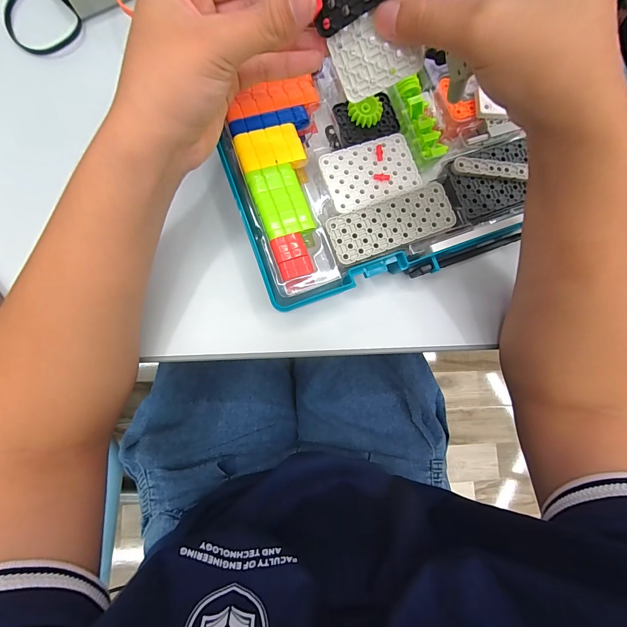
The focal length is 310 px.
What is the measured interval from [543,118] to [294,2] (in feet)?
0.450

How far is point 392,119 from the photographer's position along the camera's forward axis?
0.839 ft

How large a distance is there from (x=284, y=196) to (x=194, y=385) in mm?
256

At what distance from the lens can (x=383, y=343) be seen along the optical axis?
0.891ft

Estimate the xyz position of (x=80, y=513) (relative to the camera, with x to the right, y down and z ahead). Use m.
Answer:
(-0.143, 0.123, 0.193)

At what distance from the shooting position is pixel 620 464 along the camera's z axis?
0.195 m

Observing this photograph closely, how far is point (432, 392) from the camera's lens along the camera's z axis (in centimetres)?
45.8

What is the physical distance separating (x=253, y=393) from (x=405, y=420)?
0.635 feet

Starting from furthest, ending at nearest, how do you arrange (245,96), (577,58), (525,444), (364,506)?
1. (364,506)
2. (525,444)
3. (245,96)
4. (577,58)

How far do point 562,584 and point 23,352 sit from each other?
32.4 centimetres

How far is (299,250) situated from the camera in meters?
0.236

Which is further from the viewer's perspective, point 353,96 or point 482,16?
point 353,96

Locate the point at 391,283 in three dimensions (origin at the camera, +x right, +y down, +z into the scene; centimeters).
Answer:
(7.0, -2.7, 27.8)

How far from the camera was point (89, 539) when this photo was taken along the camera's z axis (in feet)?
0.639

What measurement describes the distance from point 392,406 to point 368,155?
0.285m

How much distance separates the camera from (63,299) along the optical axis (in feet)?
0.610

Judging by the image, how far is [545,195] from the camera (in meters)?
0.187

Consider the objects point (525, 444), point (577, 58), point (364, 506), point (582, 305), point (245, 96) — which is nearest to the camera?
point (577, 58)

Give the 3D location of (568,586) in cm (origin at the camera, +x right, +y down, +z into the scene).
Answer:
(13.0, 13.9, 15.9)

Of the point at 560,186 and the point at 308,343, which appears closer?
the point at 560,186

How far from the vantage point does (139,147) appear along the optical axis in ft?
0.546

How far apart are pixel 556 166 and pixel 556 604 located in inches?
9.07
